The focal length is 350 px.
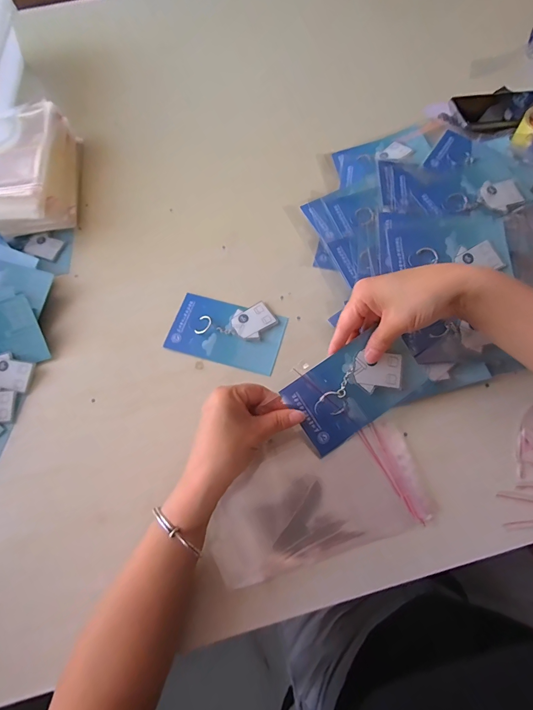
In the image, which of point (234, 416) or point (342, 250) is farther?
point (342, 250)

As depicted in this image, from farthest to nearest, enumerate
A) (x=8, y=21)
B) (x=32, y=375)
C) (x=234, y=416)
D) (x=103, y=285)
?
1. (x=8, y=21)
2. (x=103, y=285)
3. (x=32, y=375)
4. (x=234, y=416)

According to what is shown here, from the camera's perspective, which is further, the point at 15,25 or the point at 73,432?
the point at 15,25

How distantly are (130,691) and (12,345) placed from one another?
36.7 centimetres

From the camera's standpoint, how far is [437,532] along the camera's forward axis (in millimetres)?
330

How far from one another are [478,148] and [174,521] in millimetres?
593

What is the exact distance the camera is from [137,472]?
1.225 ft

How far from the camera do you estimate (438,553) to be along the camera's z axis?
323mm

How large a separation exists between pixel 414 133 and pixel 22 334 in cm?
61.0

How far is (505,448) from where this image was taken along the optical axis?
35.5cm

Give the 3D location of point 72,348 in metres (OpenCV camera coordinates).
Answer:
(-0.242, -0.009, 0.434)

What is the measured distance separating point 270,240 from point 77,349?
11.22 inches

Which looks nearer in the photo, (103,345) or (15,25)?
(103,345)

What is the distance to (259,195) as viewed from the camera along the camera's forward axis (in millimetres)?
496

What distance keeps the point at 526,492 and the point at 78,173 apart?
719 millimetres

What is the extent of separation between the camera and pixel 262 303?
0.434 m

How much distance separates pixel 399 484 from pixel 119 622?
0.267 metres

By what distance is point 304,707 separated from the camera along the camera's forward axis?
461 mm

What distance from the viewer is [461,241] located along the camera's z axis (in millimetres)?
389

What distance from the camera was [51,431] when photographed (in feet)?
1.277

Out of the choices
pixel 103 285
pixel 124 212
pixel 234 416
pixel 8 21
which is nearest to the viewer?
pixel 234 416

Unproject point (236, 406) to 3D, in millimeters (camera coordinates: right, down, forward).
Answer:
(-28, 46, 313)

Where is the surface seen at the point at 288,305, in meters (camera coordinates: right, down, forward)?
(0.027, -0.063, 0.437)
